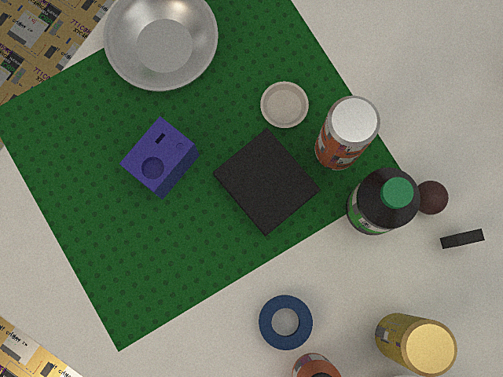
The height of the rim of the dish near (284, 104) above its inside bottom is 0.8cm.
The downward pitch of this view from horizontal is 81°.
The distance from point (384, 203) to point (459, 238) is 11.7cm.
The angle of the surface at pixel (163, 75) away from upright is 64°.
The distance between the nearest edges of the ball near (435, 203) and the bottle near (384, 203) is 1.2cm.
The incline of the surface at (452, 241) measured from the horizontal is 90°.
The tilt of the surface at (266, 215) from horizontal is 0°.
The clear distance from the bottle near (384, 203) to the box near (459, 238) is 5.3cm.
